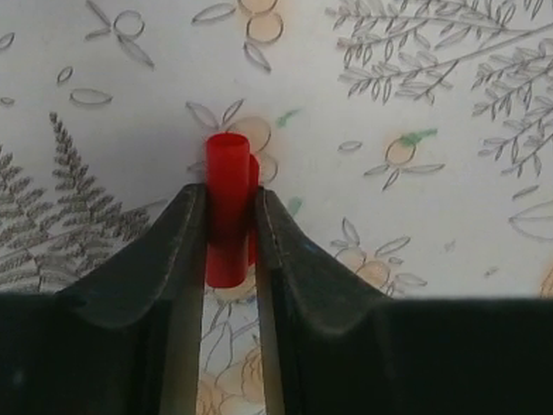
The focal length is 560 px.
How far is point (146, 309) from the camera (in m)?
0.07
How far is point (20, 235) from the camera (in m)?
0.15
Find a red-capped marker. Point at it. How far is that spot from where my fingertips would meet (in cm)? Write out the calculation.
Where the fingertips would meet: at (230, 200), depth ~ 14.9 cm
Red-capped marker: at (226, 148), depth ~ 13.6 cm
Forward = object depth - fingertip depth = 13.6 - 14.9 = -1.3 cm
Right of the fingertips ~ -0.1 cm
Down from the fingertips ~ -1.4 cm
Straight-line distance = sqrt(forward**2 + right**2 + down**2) = sqrt((-1.3)**2 + (-0.1)**2 + (-1.4)**2) = 1.9 cm
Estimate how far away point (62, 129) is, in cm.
14.0
